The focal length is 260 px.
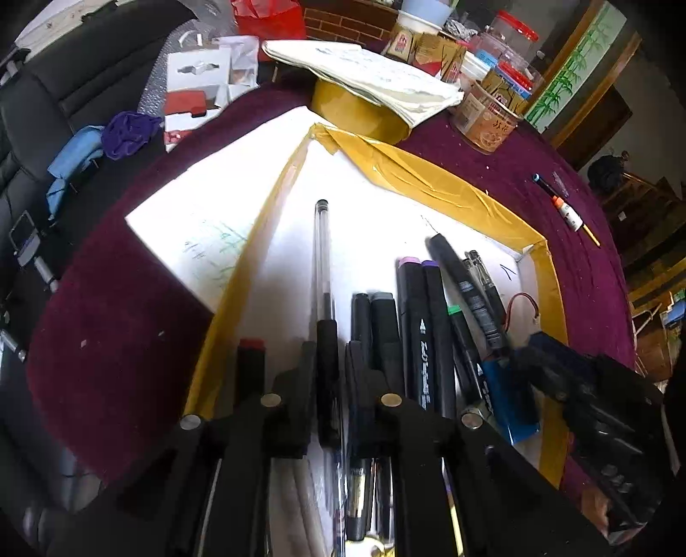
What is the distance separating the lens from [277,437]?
65mm

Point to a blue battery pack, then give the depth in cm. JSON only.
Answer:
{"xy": [510, 394], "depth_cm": 12.5}

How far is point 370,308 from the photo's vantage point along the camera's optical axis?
13.8 centimetres

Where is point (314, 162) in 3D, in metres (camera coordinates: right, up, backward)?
(-0.010, 0.079, -0.162)

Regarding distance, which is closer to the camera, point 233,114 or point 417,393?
point 417,393

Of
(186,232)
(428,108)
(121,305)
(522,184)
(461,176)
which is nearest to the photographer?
(121,305)

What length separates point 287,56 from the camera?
0.565 feet

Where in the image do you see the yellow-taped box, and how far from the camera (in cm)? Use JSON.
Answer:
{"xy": [428, 180], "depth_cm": 17.1}

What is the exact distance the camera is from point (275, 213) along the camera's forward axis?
13.4cm

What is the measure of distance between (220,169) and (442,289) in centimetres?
16.4

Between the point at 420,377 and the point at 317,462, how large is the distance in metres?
0.07

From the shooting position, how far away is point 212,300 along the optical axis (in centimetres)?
12.9

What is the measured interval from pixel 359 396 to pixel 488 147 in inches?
14.14

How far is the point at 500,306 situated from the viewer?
0.17 m

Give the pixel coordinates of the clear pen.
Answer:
[320,266]

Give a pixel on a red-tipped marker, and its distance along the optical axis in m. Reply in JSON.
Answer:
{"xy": [250, 363], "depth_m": 0.107}

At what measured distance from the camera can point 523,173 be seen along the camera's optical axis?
0.31 metres

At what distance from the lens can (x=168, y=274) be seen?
126 mm

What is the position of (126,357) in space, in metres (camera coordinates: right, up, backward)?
(-0.106, -0.039, -0.104)

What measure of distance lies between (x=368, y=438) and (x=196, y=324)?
0.331 feet

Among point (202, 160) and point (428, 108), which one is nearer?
point (202, 160)
